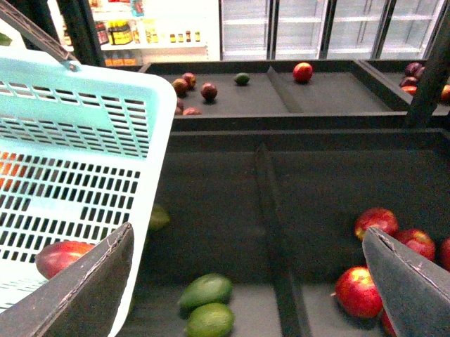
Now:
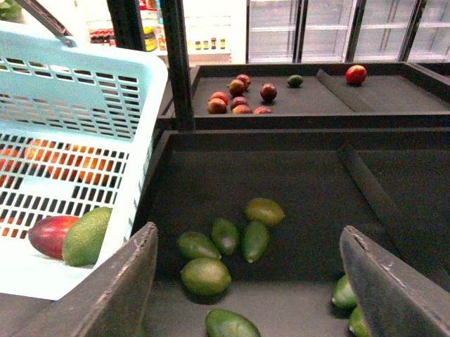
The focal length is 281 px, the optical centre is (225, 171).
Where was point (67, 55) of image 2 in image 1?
[71, 79]
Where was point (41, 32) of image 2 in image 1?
[42, 58]
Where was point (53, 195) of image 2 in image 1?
[61, 217]
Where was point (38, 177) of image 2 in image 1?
[45, 198]
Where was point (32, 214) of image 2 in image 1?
[41, 237]
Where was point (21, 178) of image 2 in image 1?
[29, 199]
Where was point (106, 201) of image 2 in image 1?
[115, 223]
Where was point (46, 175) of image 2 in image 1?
[53, 196]
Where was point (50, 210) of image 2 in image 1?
[58, 232]
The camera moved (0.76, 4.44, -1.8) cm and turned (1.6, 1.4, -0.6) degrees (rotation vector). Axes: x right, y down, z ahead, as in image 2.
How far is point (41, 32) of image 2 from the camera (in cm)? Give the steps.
Same point in image 1: (42, 58)
Lens distortion: small
Corrected for the turn = (42, 58) rotated by (-1.6, -1.4, 0.6) degrees = (35, 63)
Parallax in y = 63 - 32 = 31 px
Pixels from centre = 63 - 171 = -108 px
Depth = (focal length · move down - pixels from centre · move ahead) / parallax = (281 · 4.44 - (-108) · (-1.8)) / 31 = (1247.64 - 194.4) / 31 = 1053.24 / 31 = 34.0 cm
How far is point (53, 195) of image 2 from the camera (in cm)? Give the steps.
Same point in image 1: (61, 217)
Lens distortion: small
Corrected for the turn = (61, 217) rotated by (-1.6, -1.4, 0.6) degrees = (50, 224)
Parallax in y = 224 - 195 = 29 px
Pixels from centre = 224 - 171 = 53 px
Depth = (focal length · move down - pixels from centre · move ahead) / parallax = (281 · 4.44 - 53 · (-1.8)) / 29 = (1247.64 - (-95.4)) / 29 = 1343.04 / 29 = 46.3 cm
